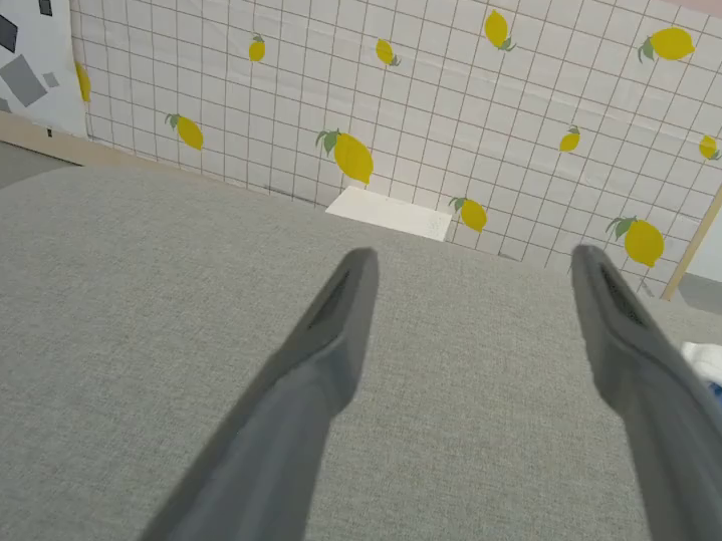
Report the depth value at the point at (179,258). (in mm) 368 mm, roughly.
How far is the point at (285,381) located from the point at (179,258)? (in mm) It comes to 313 mm.
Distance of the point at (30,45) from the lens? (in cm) 102.6 cm, roughly.
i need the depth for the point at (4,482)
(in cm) Somewhere near 23.1 cm.
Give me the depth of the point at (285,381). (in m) It's roughly 0.078 m from the lens.
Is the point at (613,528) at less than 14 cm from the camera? no
